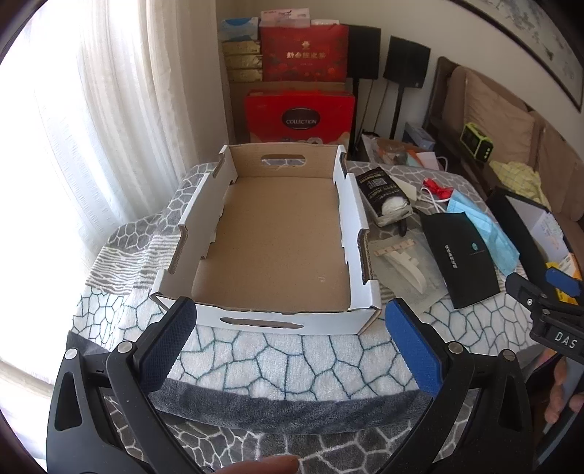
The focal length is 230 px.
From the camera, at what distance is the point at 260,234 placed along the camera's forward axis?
277 millimetres

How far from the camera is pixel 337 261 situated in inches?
9.70

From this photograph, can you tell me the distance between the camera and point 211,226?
26.9 centimetres

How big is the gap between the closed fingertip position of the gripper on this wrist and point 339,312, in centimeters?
4.3

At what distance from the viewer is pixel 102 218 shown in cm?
33.8

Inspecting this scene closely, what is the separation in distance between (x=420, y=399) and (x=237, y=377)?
0.559 ft

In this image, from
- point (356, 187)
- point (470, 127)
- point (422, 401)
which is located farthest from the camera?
point (470, 127)

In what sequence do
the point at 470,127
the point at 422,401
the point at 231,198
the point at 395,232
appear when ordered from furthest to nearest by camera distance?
1. the point at 470,127
2. the point at 231,198
3. the point at 395,232
4. the point at 422,401

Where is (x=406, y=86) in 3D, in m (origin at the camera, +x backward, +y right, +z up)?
(-0.720, 0.497, 0.643)

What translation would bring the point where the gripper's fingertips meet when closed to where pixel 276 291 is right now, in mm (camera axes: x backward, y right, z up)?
(-94, -14, -23)

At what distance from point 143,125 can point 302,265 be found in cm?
37.7

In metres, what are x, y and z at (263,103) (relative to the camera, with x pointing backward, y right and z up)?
(-0.574, -0.079, 0.386)

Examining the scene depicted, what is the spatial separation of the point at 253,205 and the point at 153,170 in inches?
10.53

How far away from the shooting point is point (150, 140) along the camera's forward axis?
1.131 ft

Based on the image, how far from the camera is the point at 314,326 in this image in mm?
170

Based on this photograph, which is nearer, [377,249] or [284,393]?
[284,393]

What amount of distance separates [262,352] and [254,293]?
0.063m

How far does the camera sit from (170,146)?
0.363 meters

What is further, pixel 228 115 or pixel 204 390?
pixel 228 115

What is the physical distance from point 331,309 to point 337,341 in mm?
33

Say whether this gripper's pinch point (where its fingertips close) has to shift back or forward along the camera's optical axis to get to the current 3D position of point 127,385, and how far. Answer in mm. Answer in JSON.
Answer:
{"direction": "back", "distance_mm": 88}

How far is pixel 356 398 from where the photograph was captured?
150 mm

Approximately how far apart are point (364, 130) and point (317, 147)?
895mm

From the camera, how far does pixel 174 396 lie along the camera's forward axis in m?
0.147

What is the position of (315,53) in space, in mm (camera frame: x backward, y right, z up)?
(-531, 77, 566)

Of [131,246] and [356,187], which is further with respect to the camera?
[131,246]

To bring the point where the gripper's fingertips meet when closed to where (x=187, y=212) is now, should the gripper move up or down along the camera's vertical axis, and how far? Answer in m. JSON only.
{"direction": "up", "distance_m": 0.059}
